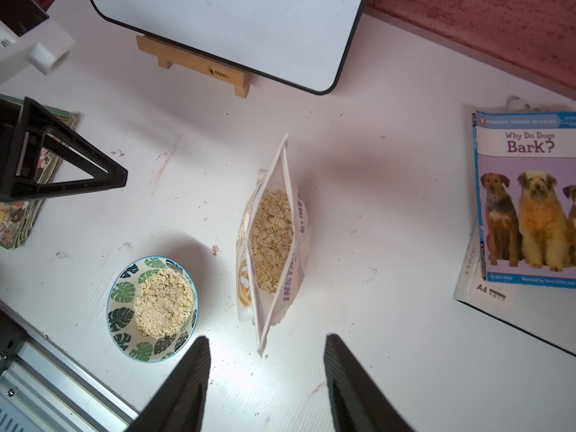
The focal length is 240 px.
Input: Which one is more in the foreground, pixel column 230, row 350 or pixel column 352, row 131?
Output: Pixel column 230, row 350.
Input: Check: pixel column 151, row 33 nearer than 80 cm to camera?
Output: Yep.
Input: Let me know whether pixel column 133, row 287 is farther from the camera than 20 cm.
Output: Yep.
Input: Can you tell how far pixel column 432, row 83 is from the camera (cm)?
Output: 42.3 cm.
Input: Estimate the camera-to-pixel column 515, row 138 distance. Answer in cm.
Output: 38.0 cm.
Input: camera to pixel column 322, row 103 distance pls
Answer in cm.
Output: 41.2 cm.
